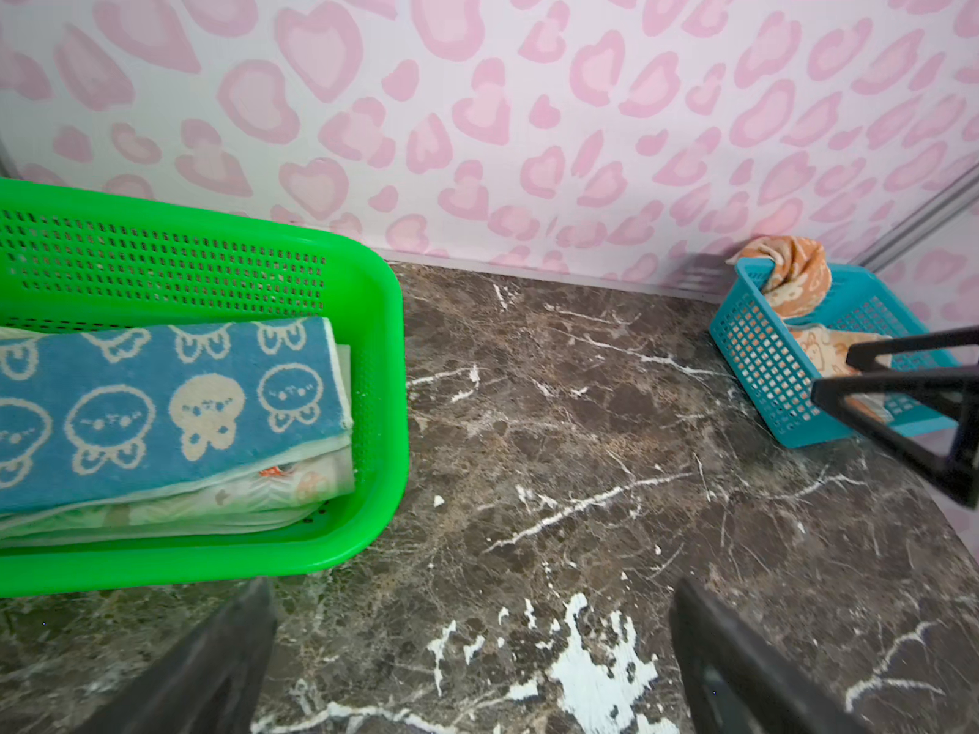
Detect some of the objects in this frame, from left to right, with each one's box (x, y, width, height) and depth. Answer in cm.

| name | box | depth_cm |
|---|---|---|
| blue plastic basket | [710, 259, 247, 189] | 53.4 |
| orange cloth | [728, 235, 104, 84] | 58.4 |

